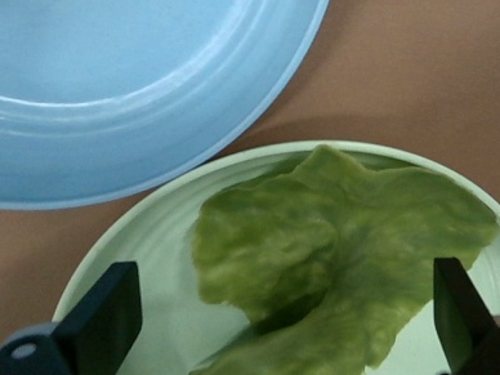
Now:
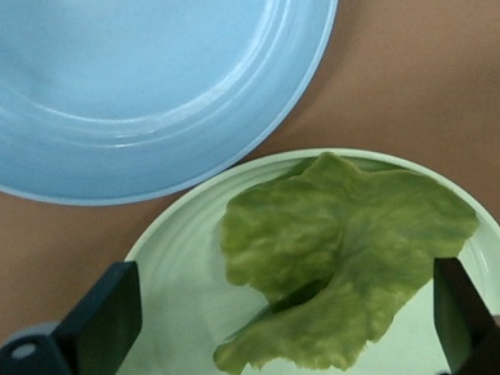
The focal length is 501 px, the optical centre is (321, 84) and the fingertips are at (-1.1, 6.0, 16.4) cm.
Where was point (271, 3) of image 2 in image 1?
out of view
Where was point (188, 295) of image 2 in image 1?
[154, 314]
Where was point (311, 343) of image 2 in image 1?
[300, 371]
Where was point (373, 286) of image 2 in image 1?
[372, 302]
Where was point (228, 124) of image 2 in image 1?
[202, 110]
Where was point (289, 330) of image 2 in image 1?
[274, 356]
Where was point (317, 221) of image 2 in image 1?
[309, 226]
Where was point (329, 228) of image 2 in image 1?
[322, 235]
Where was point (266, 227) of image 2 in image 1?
[247, 234]
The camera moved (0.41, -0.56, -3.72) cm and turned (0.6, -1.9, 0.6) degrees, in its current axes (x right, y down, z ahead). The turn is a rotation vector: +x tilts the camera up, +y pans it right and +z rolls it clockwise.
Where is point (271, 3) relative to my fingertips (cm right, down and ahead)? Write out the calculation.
In image 1: out of view, so can't triangulate
Estimated depth ~ 21.0 cm
Right of the camera = (x - centre x) * depth / focal length = (271 - 321) * 21.0 / 501 = -2.1 cm
Down from the camera = (y - centre y) * depth / focal length = (3 - 84) * 21.0 / 501 = -3.4 cm
From the fingertips = (right, down, depth) - fingertips = (-2.1, -3.4, 21.0) - (-1.1, 6.0, 16.4) = (-1.0, -9.4, 4.6) cm
Between the fingers? no
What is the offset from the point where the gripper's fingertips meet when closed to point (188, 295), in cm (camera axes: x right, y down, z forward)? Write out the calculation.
In image 1: (154, 314)
Lens distortion: small
Corrected for the turn = (154, 314) rotated by (-0.6, 1.9, -0.6) degrees = (174, 320)
Parallax in y = 320 - 295 = 25 px
Pixels from centre = 320 - 84 = 236 px
Depth = (focal length * move down - pixels from centre * move ahead) / parallax = (501 * (-0.56) - 236 * (-3.72)) / 25 = (-280.56 - (-877.92)) / 25 = 597.36 / 25 = 23.9 cm
Right of the camera = (x - centre x) * depth / focal length = (188 - 321) * 23.9 / 501 = -6.3 cm
Down from the camera = (y - centre y) * depth / focal length = (295 - 84) * 23.9 / 501 = 10.1 cm
From the fingertips = (right, down, depth) - fingertips = (-6.3, 10.1, 23.9) - (-1.1, 6.0, 16.4) = (-5.2, 4.1, 7.5) cm
Between the fingers? no
